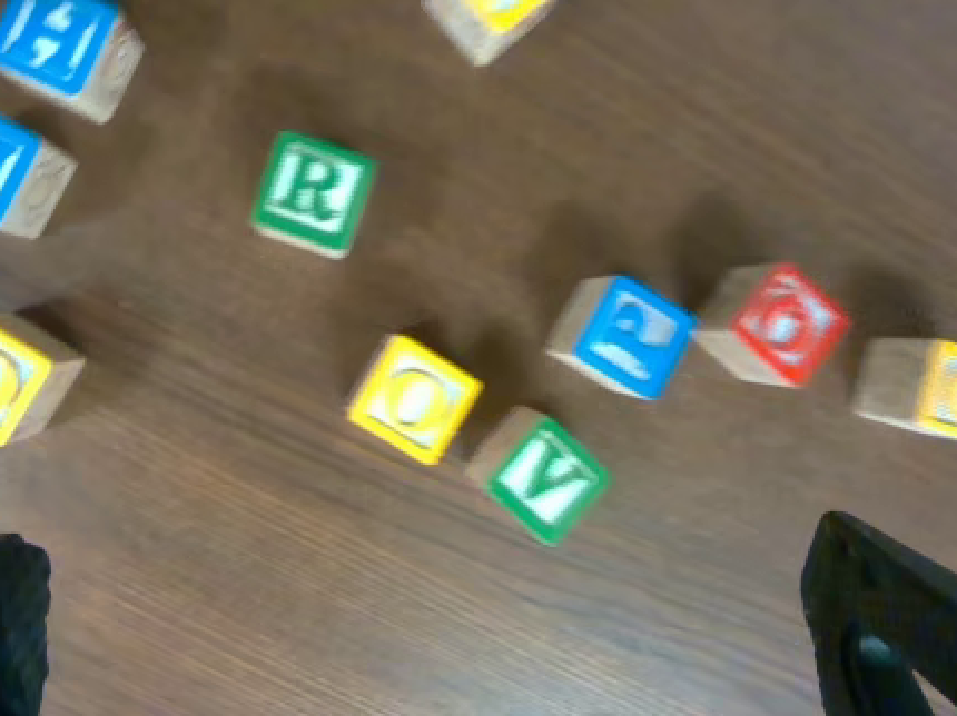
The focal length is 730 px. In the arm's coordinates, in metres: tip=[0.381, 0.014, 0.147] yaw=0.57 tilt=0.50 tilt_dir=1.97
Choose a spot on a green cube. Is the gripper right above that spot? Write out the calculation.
Green cube: pixel (317, 185)
Where the gripper would land: (359, 431)
Gap right in the picture ~ -0.014 m
Gap up in the picture ~ 0.078 m
Picture right, in the arm's axes = (cos(yaw), sin(yaw)) = (cos(0.57), sin(0.57)) = (0.842, 0.540)
Picture up, in the arm's axes = (-sin(yaw), cos(yaw)) = (-0.540, 0.842)
Move = gap right * picture right + gap up * picture up = -0.014 * (0.842, 0.540) + 0.078 * (-0.540, 0.842) = (-0.054, 0.058) m
New position = tip + move = (0.381, 0.014) + (-0.054, 0.058) = (0.327, 0.072) m
Length of the move = sqrt((-0.054)**2 + 0.058**2) = 0.079 m
Lined up (within 0.02 m)? 0.079 >= 0.02, so no
